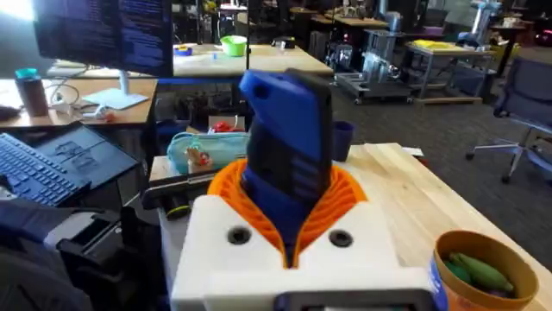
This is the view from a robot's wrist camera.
<question>Measure the spot at (184, 202) to the vegetable at (479, 268), straight line.</question>
<answer>0.49 meters</answer>
<question>So which is further, the spot at (184, 202) or the bucket at (442, 278)?</question>
<answer>The bucket at (442, 278)</answer>
<question>Along the optical axis, what's the offset from the spot at (127, 111) to the spot at (520, 74)?</question>
<answer>1.08 meters</answer>
